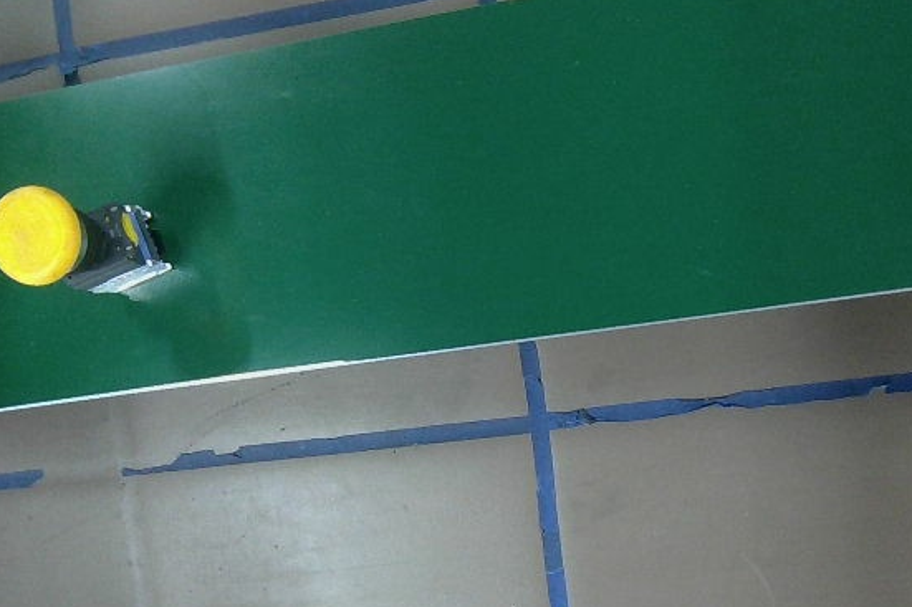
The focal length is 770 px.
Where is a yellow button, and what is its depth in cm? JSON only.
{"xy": [37, 235], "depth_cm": 30.0}
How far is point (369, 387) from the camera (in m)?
0.44
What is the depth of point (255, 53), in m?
0.36
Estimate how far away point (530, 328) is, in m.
0.35
